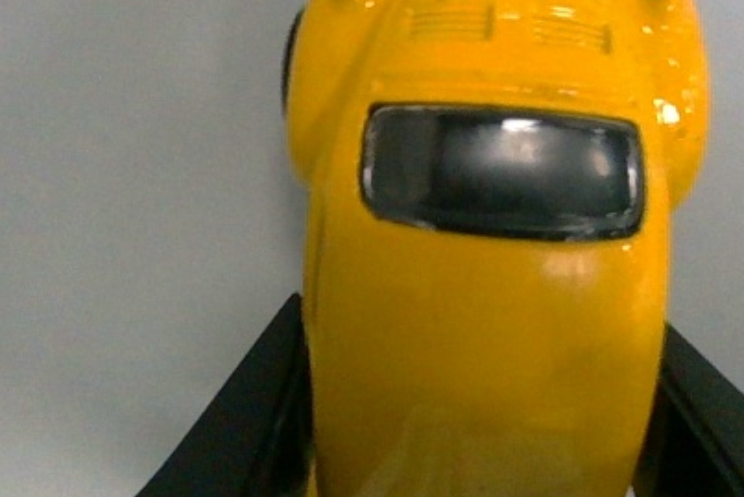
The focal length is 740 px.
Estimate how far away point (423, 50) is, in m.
0.070
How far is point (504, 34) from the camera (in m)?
0.070
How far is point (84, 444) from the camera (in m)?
0.160
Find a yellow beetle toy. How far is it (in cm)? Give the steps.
Position in the image: (486, 296)
Opposite edges: (307, 228), (671, 228)
Size in the image = 671 - 307 = 364 px
Real size ~ 3.5 cm
Depth = focal length * real size / size in the image = 740 * 3.5 / 364 = 7.1 cm
